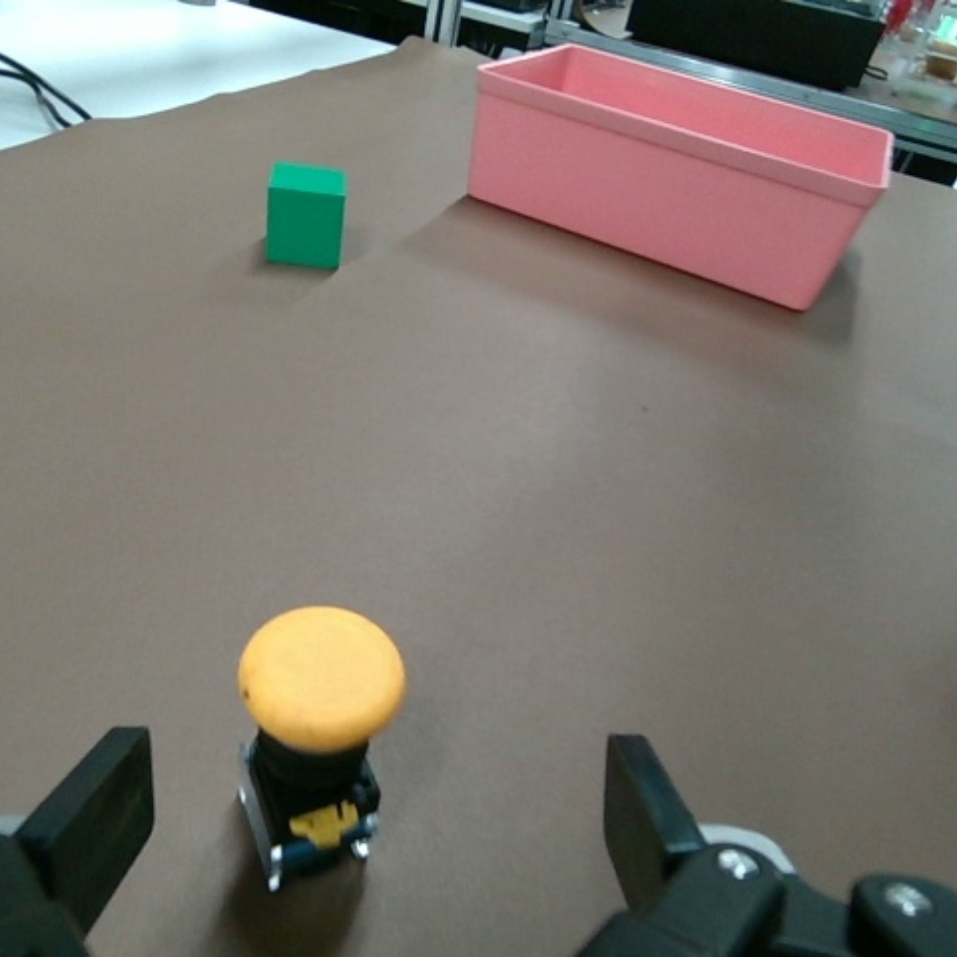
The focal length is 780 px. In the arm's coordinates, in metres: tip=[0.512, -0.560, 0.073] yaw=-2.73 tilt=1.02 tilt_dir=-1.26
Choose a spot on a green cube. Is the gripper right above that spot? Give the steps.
Green cube: at (306, 194)
Spot straight below the gripper: (351, 924)
Gap right in the picture ≈ -0.063 m
Gap up in the picture ≈ 0.400 m
Picture right, in the arm's axes = (cos(yaw), sin(yaw)) = (cos(-2.73), sin(-2.73)) = (-0.916, -0.400)
Picture up, in the arm's axes = (-sin(yaw), cos(yaw)) = (0.400, -0.916)
Move = gap right × picture right + gap up × picture up = -0.063 × (-0.916, -0.400) + 0.400 × (0.400, -0.916) = (0.218, -0.341) m
Goal = tip + move = (0.512, -0.560) + (0.218, -0.341) = (0.730, -0.901) m
Length of the move = √(0.218² + (-0.341)²) = 0.405 m
Lined up (within 0.02 m)? 0.405 ≥ 0.02, so no
